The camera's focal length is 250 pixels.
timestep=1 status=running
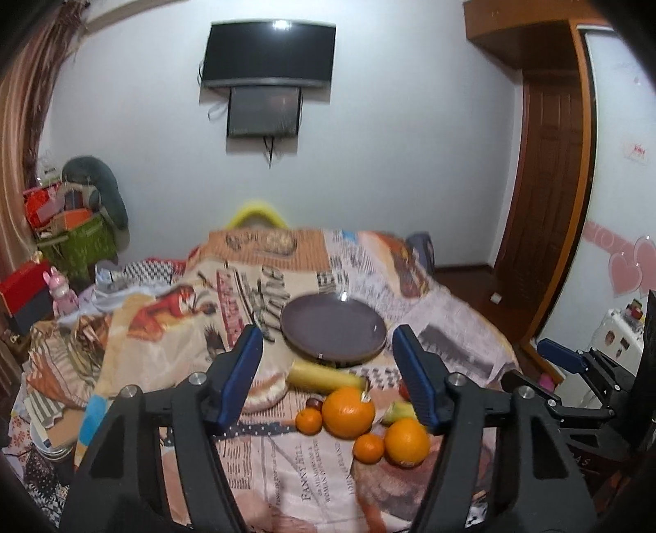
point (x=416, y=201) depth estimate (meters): 1.7
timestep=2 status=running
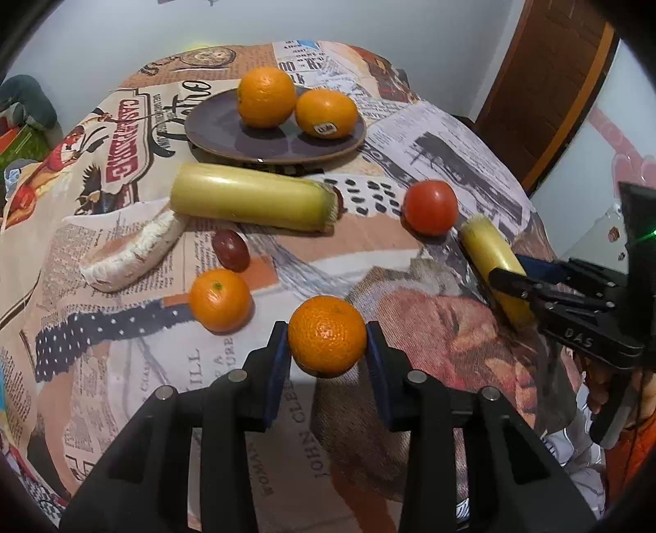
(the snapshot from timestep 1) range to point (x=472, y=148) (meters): 1.6
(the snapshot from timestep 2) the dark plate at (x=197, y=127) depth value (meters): 0.2
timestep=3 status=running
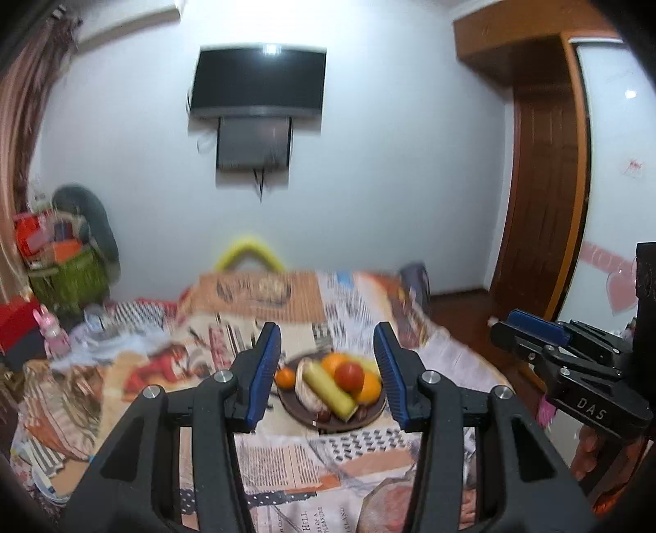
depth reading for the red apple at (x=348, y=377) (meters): 0.4
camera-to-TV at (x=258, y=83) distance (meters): 1.0
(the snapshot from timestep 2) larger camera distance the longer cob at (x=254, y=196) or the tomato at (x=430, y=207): tomato
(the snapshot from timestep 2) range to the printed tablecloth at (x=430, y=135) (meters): 0.3
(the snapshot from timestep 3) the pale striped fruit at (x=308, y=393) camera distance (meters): 0.4
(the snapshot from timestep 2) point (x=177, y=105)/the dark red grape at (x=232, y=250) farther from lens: point (x=177, y=105)
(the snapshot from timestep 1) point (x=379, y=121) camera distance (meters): 1.4
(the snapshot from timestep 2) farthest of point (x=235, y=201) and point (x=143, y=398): point (x=235, y=201)
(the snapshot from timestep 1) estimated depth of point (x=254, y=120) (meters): 1.1
